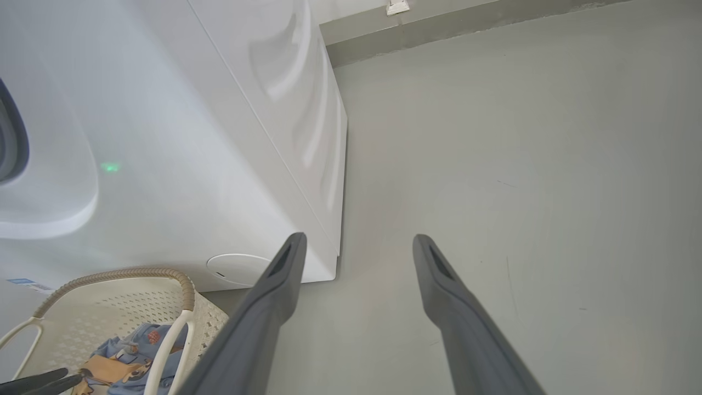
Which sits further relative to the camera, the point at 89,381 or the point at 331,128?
the point at 331,128

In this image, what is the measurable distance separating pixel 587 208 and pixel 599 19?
0.626m

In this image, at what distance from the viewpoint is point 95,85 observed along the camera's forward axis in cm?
16.3

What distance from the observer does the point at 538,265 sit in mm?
336

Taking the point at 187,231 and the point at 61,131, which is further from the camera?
the point at 187,231

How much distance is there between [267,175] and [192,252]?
0.162 m

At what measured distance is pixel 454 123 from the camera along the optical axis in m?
0.551

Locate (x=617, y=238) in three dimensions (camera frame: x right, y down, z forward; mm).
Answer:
(332, 52, 328)

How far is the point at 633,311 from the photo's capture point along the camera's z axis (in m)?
0.277

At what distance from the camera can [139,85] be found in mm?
163

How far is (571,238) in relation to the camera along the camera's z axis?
0.345 m

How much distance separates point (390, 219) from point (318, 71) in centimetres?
28.1

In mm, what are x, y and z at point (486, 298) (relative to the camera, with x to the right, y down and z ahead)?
(165, 124, 329)

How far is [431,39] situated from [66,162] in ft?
2.827

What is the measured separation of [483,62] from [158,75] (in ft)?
2.366

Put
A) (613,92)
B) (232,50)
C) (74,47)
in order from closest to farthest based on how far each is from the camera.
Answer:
(74,47) < (232,50) < (613,92)

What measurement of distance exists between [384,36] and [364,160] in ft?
1.547

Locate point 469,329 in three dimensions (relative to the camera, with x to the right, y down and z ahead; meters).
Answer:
(0.030, 0.033, 0.067)

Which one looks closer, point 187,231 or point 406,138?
point 187,231

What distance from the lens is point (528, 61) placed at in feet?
2.022

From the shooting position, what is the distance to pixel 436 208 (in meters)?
0.434

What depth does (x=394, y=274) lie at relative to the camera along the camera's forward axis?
382 millimetres

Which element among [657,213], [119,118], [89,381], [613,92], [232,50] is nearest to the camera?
[119,118]
